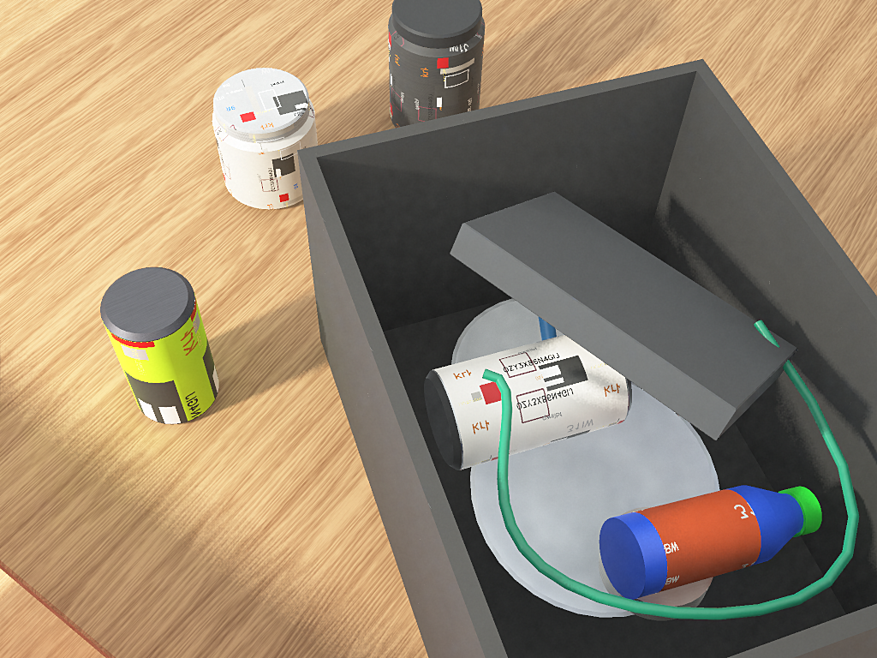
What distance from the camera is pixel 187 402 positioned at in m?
0.79

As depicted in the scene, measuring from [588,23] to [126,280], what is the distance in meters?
0.61

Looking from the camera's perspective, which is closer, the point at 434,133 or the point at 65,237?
the point at 434,133

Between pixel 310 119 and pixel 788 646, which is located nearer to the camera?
pixel 788 646

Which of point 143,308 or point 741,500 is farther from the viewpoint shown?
point 143,308

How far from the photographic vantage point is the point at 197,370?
0.77 meters

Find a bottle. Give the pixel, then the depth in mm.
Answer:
(702, 536), 602 mm

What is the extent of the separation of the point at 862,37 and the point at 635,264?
0.59m

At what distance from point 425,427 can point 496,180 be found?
0.20m

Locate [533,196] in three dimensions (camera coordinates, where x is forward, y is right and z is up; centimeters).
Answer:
(78.5, 7.2, 10.1)

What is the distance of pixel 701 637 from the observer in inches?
28.27

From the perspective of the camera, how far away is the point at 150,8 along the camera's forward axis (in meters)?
1.10

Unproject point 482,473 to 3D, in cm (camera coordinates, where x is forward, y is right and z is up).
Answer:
(69.1, 3.0, -9.7)

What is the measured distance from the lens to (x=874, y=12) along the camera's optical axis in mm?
1126

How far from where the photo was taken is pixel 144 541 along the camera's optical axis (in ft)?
2.47

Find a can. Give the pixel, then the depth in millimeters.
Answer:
(541, 397), 639 millimeters

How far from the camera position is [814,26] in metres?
1.11

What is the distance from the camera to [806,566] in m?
0.75

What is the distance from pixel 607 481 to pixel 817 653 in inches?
9.42
